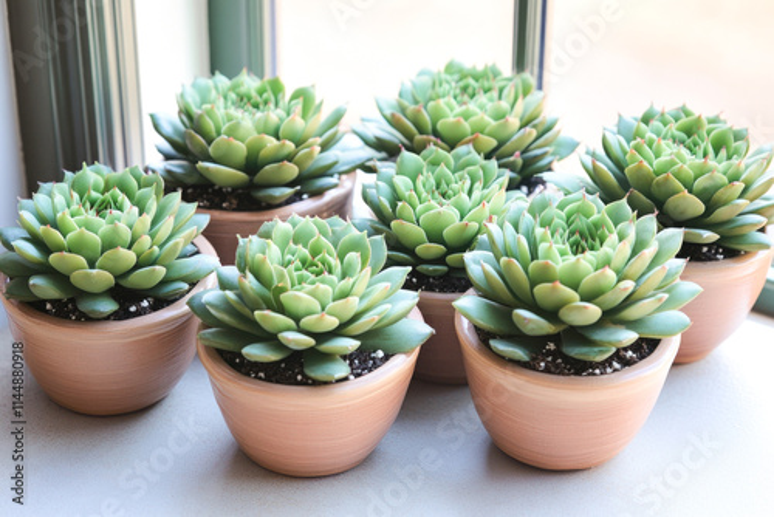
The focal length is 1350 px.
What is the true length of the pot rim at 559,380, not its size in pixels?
10.3 cm
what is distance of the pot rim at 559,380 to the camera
65.4 cm
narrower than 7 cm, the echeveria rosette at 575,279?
Nope
